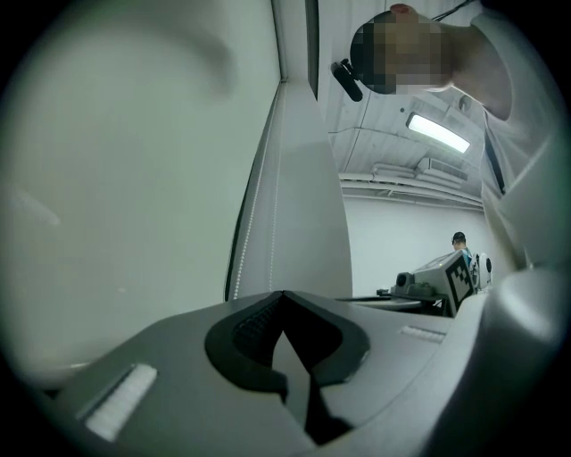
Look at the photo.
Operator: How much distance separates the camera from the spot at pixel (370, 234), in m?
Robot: 1.966 meters
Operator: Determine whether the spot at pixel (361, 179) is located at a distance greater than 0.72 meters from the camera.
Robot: yes
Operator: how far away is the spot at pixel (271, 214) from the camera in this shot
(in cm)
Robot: 29.1 centimeters
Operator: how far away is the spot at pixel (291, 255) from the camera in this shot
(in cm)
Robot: 25.3 centimeters
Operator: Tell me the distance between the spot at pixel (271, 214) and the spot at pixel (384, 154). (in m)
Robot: 2.283 meters
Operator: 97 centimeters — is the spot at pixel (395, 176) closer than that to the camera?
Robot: no
